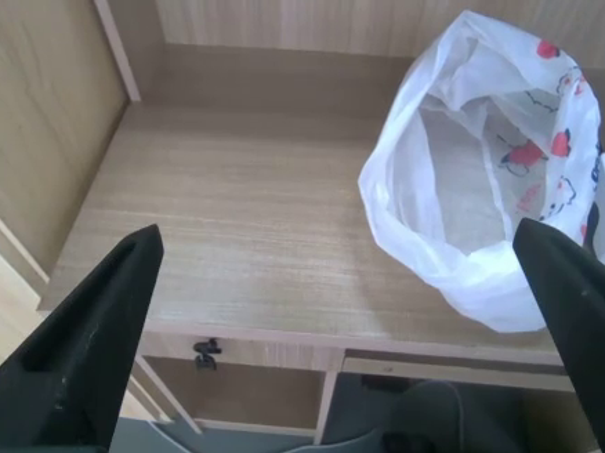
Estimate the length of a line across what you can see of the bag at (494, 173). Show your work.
True size ≈ 21.1 cm
Edges: (386, 123), (586, 216)
Size in the image = sqrt((586 - 386)^2 + (216 - 123)^2) = 221 px
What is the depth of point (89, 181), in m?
0.57
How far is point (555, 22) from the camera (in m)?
0.64
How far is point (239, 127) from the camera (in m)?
0.61
